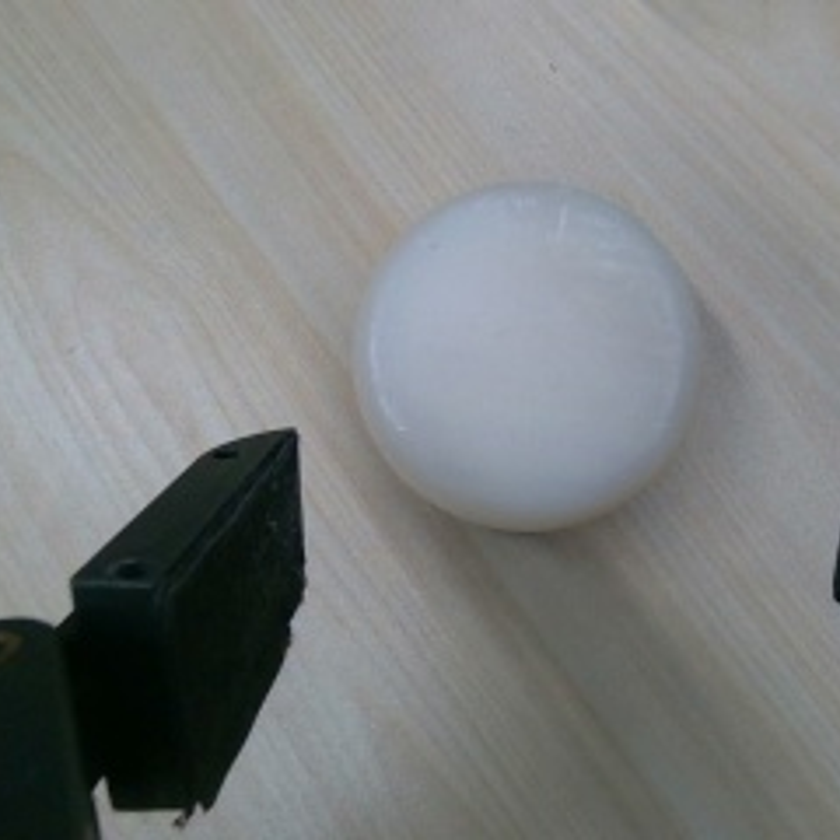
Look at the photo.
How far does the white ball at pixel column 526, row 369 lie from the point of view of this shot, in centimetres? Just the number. 13.4
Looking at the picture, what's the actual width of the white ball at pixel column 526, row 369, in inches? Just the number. 2.4
